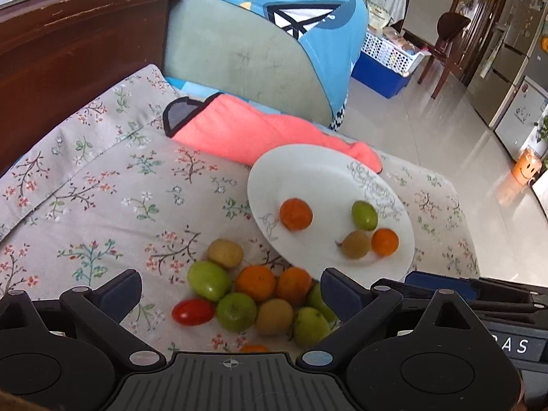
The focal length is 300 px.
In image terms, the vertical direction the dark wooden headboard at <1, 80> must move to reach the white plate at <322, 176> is down.
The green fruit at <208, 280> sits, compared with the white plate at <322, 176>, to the left in the photo.
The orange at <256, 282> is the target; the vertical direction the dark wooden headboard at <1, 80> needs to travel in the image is down.
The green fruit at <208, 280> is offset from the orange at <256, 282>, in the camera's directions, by 4 centimetres to the left, 0 centimetres up and 0 centimetres back.
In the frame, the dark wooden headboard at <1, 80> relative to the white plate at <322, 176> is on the left.
